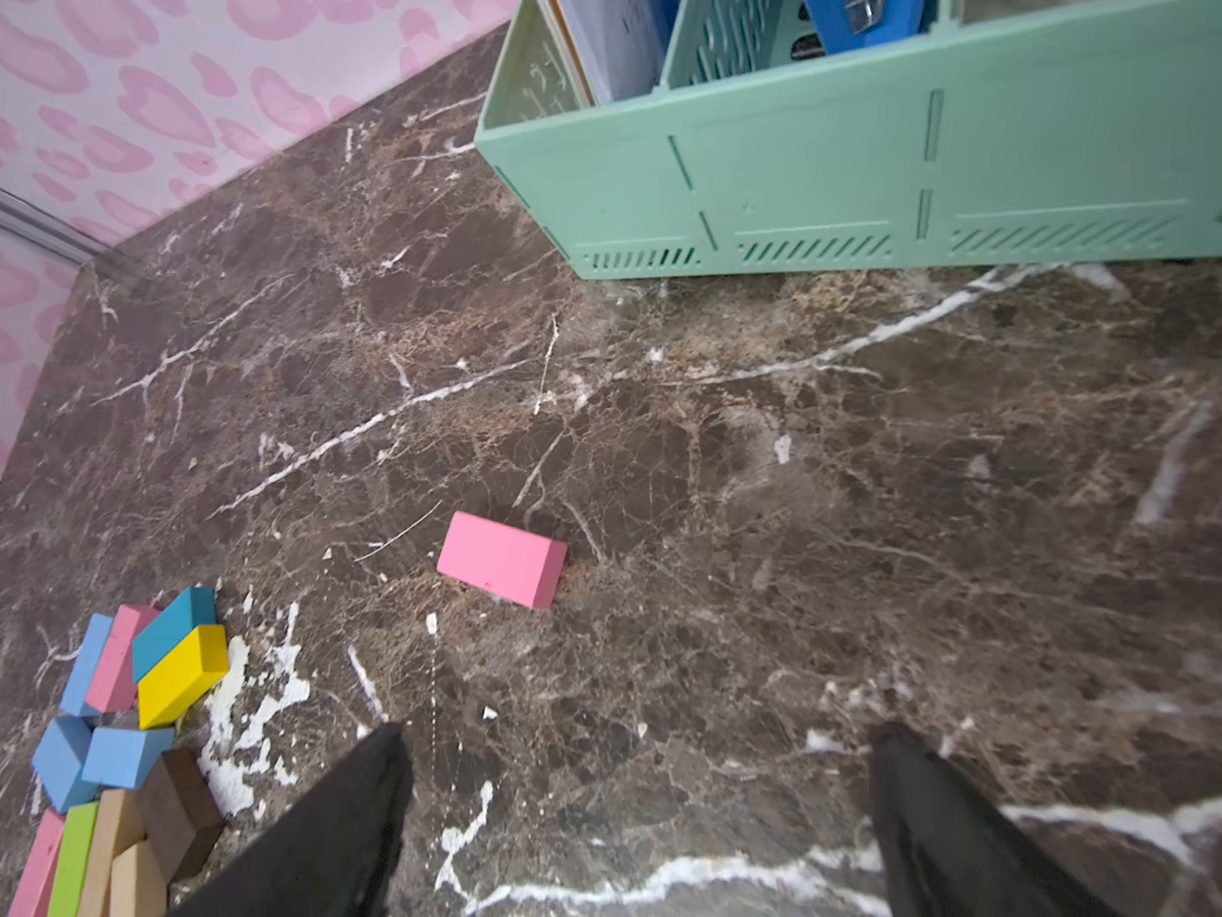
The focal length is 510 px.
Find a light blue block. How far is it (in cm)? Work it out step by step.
Position in the image: (191, 609)
Edges: (133, 658), (214, 595)
Span in the image = sqrt((214 - 133)^2 + (658 - 595)^2) = 103 px
Physical span: about 6.4 cm
Depth = focal length * physical span / span in the image = 510 * 6.4 / 103 = 31.7 cm
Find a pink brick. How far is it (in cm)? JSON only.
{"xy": [53, 829], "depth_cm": 32.2}
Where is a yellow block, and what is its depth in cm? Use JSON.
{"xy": [195, 663], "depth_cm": 30.7}
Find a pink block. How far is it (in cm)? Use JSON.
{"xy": [501, 558], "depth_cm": 23.6}
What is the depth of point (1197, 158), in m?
0.141
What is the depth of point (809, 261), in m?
0.221
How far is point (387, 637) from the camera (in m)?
0.271
